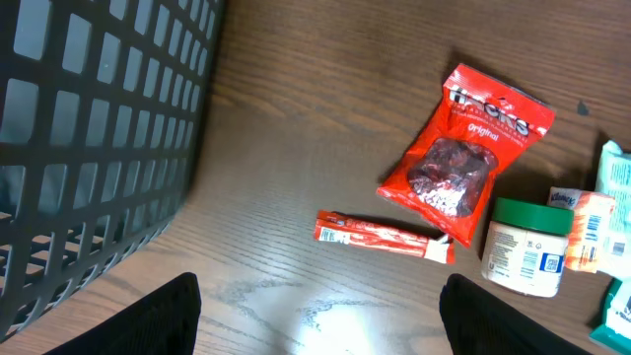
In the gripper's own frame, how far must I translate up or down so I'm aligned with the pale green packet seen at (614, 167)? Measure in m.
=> 0.060 down
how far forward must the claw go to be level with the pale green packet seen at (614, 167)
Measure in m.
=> 0.225
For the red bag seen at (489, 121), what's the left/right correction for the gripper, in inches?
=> 6.7 right
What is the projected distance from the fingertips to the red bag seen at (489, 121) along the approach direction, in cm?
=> 23.6
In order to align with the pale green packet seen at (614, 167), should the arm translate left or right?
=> right
